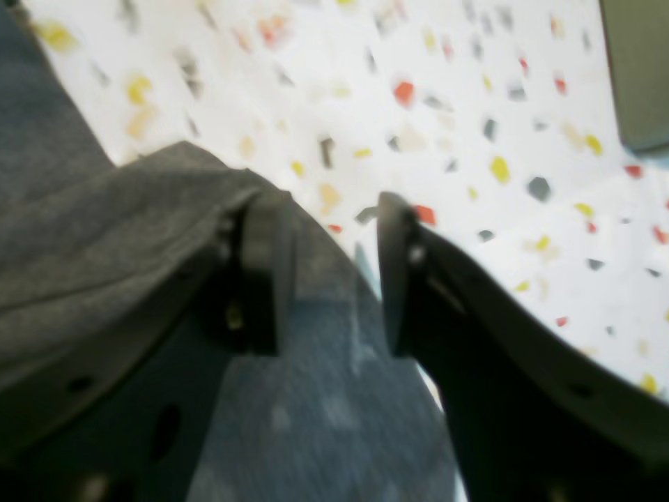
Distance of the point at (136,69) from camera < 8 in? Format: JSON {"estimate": true}
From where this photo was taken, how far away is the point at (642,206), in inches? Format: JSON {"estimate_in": 8.1}
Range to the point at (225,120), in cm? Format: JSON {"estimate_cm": 16.9}
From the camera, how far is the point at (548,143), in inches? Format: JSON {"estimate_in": 7.8}
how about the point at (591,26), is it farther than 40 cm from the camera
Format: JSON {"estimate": false}
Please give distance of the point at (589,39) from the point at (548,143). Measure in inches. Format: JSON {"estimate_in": 2.6}
